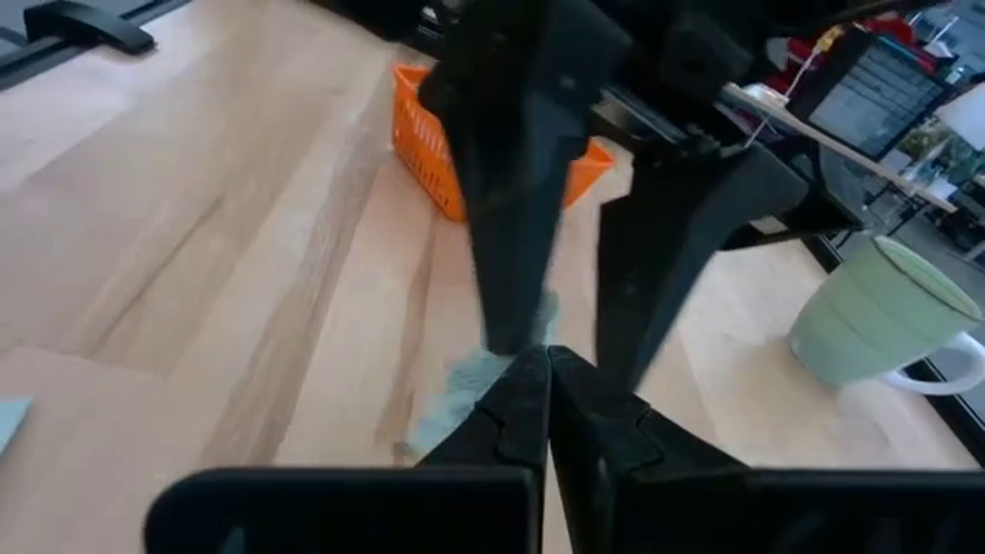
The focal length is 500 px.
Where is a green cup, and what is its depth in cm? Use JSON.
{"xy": [887, 313], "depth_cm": 35.0}
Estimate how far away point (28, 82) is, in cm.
26.0
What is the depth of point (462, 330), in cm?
26.9
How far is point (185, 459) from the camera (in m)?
0.17
